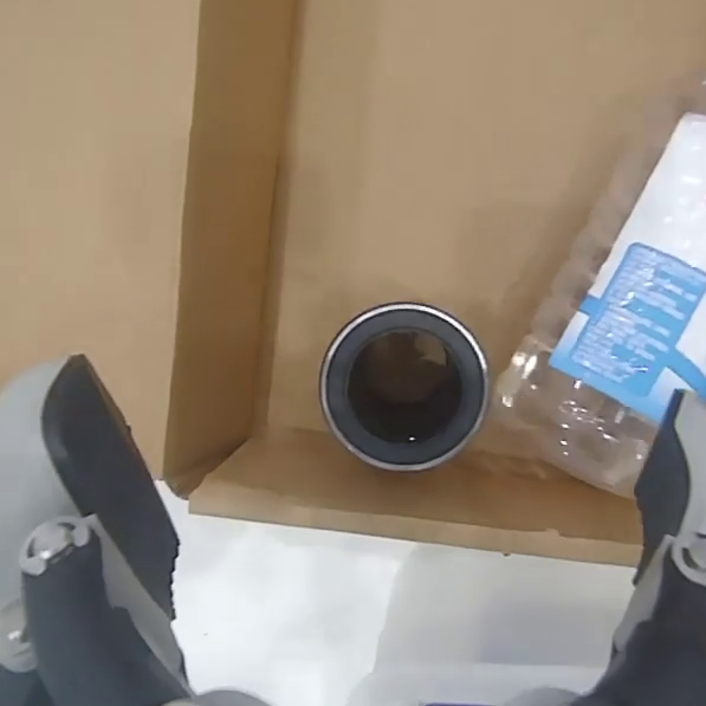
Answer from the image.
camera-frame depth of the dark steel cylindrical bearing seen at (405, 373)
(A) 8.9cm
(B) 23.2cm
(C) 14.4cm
B
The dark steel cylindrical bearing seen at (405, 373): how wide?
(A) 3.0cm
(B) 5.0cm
B
